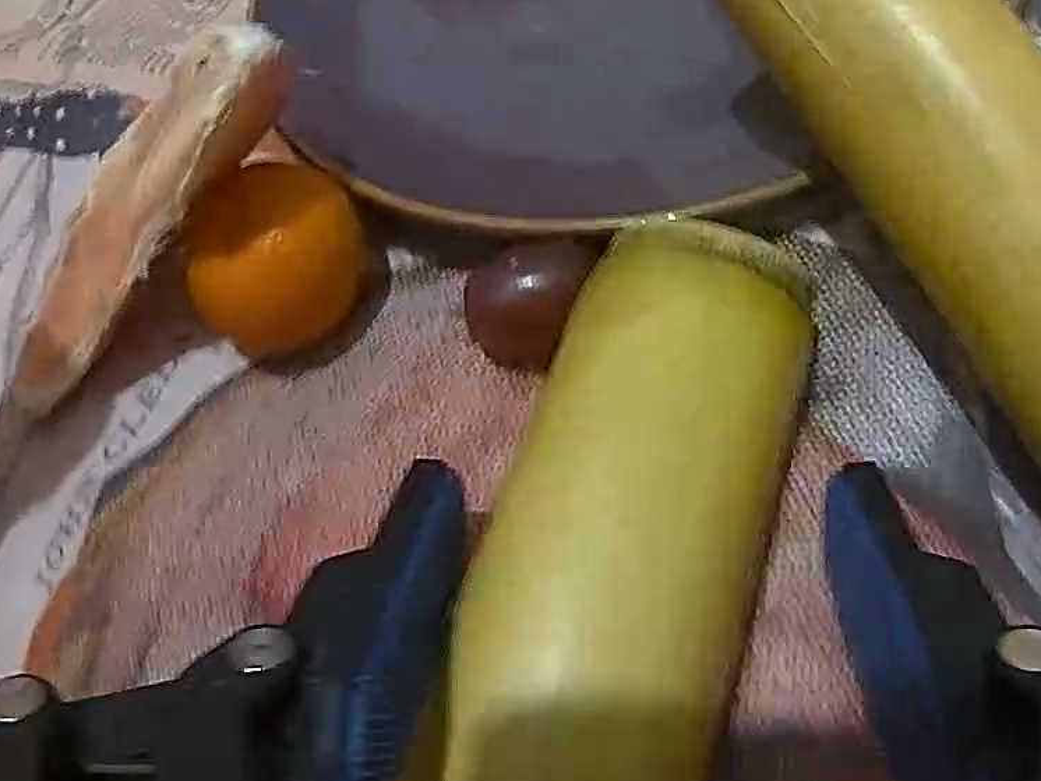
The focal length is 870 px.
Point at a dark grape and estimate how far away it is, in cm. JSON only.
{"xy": [525, 293], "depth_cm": 14.1}
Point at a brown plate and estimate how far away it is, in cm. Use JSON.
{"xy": [511, 63], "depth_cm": 19.1}
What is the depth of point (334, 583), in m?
0.088
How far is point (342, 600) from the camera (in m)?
0.085
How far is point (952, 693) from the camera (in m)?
0.071
